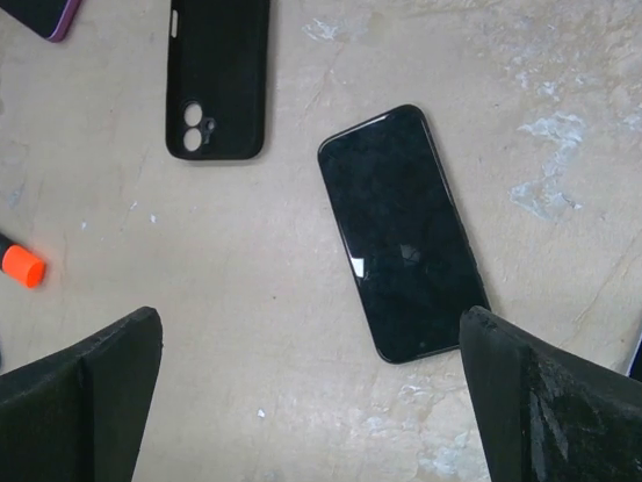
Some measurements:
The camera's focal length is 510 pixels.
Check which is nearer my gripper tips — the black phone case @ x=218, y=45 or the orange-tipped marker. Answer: black phone case
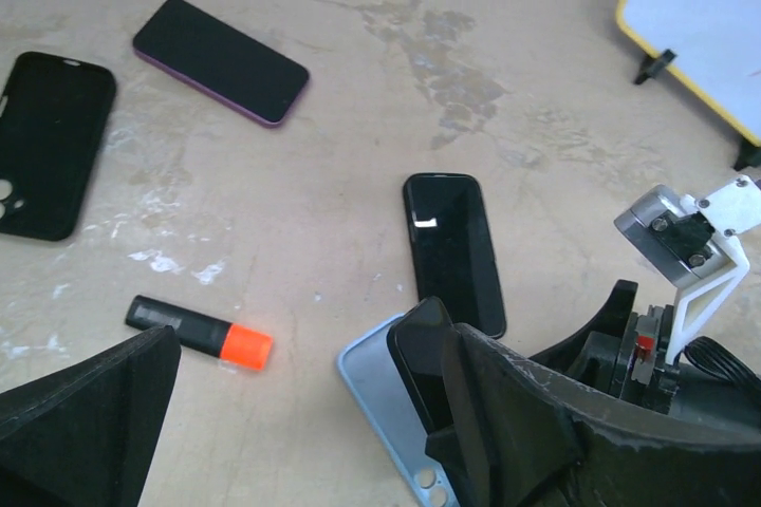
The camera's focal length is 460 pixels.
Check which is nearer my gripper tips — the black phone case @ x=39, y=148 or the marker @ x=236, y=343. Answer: marker
